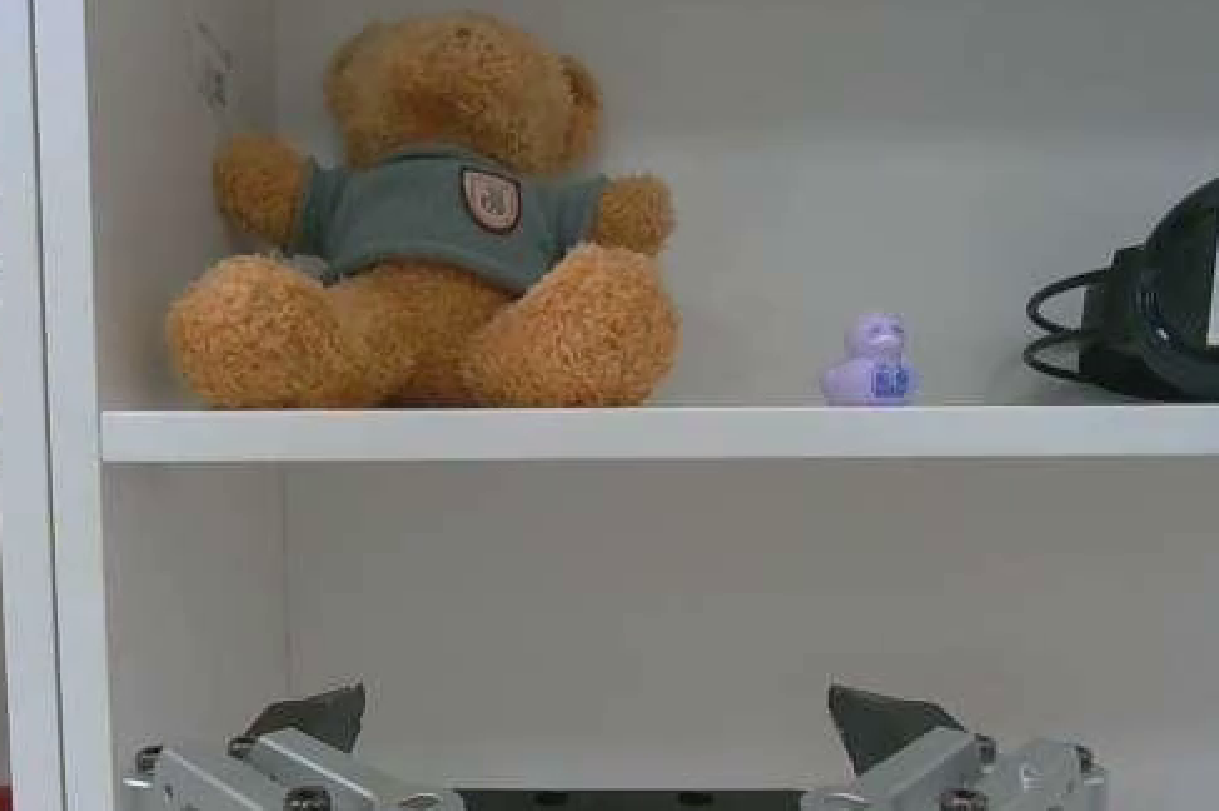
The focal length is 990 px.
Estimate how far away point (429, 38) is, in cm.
46.4
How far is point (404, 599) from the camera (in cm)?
60.0
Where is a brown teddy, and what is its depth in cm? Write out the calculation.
Location: (489, 284)
Edges: (224, 210), (672, 210)
Apparent size = 672 - 224 = 448 px
Real size ≈ 22.1 cm
Depth = focal length · real size / apparent size = 990 · 22.1 / 448 = 48.8 cm
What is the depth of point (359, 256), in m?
0.46
